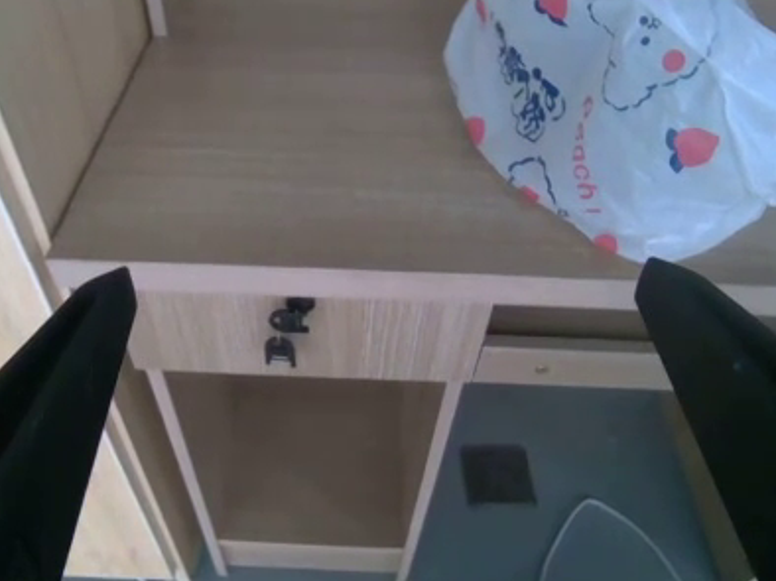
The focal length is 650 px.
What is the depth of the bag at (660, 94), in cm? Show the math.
True size ≈ 16.3 cm
Endpoints: (552, 210), (745, 3)
Apparent size = √((745 - 552)² + (210 - 3)²) = 283 px
Distance = focal length · true size / apparent size = 650 · 16.3 / 283 = 37.4 cm
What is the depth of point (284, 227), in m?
0.479
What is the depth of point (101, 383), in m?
0.112
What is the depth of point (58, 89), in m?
0.470
